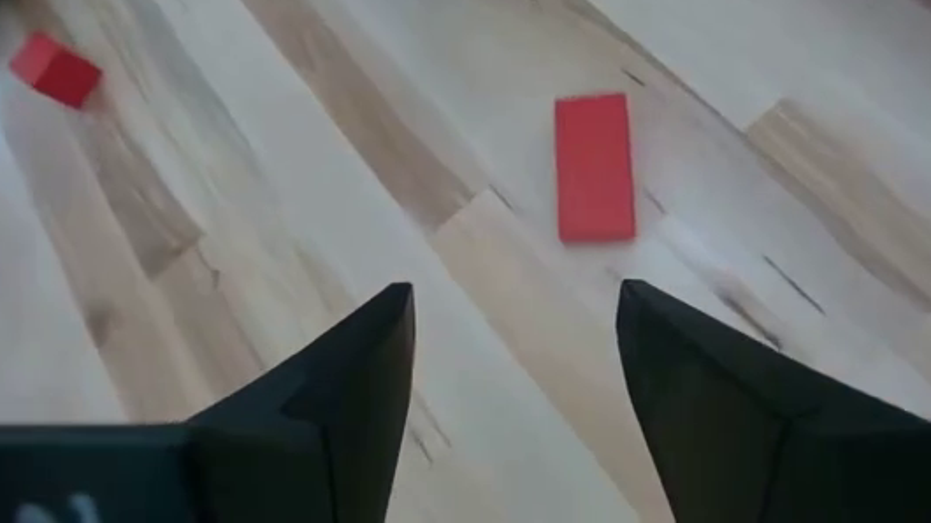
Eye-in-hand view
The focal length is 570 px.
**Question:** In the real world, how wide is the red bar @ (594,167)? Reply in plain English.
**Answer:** The real width of the red bar @ (594,167) is roughly 0.030 metres.

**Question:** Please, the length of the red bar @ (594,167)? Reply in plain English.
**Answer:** In real life, the red bar @ (594,167) is about 0.062 metres long.

